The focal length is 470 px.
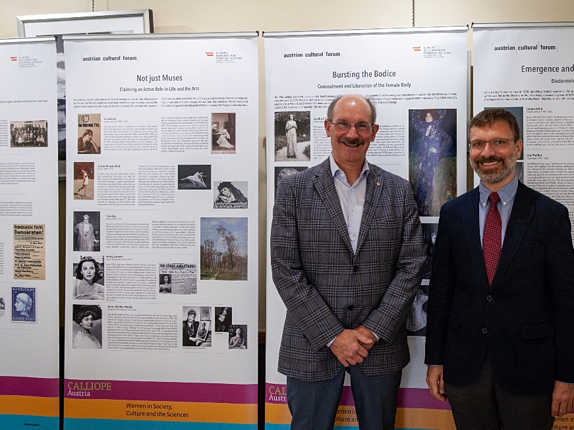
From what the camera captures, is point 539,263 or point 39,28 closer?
point 539,263

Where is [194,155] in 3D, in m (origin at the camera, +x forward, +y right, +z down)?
(2.59, -0.51, -0.33)

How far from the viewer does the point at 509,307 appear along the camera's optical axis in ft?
5.90

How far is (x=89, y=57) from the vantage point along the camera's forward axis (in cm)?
264

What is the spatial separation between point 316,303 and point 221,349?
92 centimetres

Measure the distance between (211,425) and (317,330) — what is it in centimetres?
114

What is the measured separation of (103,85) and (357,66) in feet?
4.64

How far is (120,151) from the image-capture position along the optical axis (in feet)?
8.60

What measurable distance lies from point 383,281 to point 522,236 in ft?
1.86

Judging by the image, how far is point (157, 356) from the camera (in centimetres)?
262

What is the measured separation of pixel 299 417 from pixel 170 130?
1.63m

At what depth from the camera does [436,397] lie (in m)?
1.99

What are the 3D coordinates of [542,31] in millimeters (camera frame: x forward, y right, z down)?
(2379, 1310, -940)

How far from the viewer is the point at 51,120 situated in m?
2.72

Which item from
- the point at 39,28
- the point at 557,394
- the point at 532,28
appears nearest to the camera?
the point at 557,394

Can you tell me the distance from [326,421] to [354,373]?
241mm

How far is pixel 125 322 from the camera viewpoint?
2624 mm

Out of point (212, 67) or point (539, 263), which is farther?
point (212, 67)

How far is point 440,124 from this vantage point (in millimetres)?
2441

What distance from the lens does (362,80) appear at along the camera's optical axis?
247 centimetres

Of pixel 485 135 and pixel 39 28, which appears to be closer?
pixel 485 135

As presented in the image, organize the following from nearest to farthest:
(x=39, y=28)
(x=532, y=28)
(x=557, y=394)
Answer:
(x=557, y=394) < (x=532, y=28) < (x=39, y=28)

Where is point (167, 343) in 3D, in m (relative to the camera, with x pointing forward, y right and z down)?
(2.61, -0.67, 0.71)
